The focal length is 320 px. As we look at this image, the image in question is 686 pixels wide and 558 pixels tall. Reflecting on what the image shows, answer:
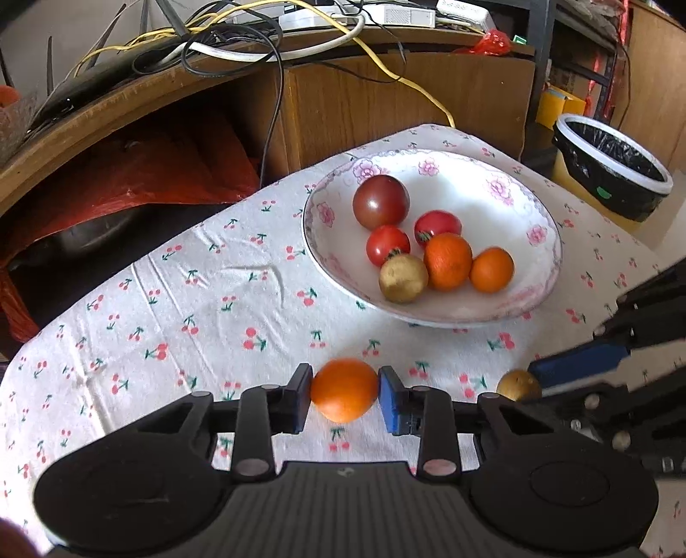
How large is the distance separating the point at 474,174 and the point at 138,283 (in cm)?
28.9

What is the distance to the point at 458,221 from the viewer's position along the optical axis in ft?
0.683

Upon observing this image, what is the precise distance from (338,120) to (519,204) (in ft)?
0.638

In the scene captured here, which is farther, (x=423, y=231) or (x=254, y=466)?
(x=423, y=231)

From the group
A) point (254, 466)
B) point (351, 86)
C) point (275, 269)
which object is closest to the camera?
point (254, 466)

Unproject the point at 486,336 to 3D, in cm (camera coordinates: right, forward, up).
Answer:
(8.7, 18.3, -2.4)

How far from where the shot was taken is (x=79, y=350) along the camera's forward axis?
0.177 m

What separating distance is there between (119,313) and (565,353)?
0.943 ft

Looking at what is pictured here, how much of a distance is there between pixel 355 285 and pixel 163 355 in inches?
5.07

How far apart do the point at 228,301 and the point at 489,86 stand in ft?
1.459

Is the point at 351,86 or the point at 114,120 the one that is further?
the point at 351,86

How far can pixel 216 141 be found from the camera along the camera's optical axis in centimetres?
37.4

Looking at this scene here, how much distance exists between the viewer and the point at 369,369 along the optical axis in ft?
0.494

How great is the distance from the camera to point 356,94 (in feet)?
0.920

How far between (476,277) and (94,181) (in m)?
0.360

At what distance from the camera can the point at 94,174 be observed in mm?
244

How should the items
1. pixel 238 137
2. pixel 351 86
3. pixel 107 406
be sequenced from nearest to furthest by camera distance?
pixel 107 406 < pixel 351 86 < pixel 238 137

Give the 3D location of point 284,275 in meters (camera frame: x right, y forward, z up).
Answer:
(-0.042, 0.219, 0.016)

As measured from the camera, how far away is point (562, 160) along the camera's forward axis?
0.439 m

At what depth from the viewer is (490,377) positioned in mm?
167

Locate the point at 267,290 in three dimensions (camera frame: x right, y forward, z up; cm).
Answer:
(-5.2, 21.2, 0.5)

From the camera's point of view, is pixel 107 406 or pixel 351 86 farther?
pixel 351 86

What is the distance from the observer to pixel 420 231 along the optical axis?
0.205 meters
